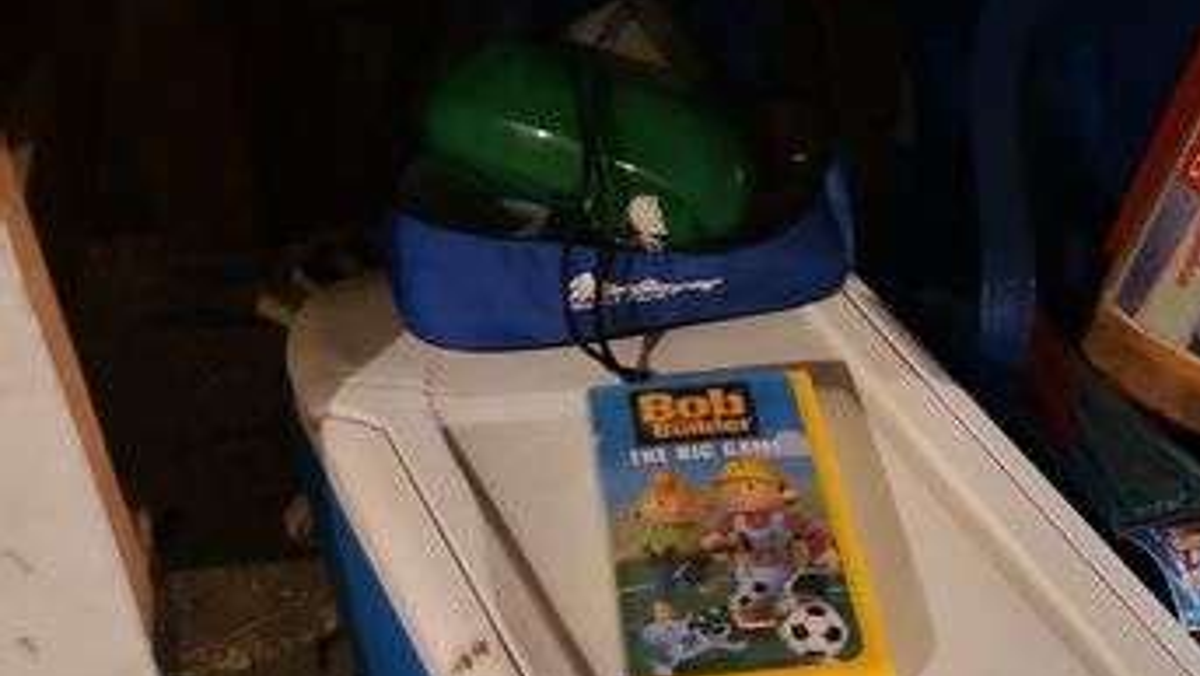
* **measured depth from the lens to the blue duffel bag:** 1136 mm
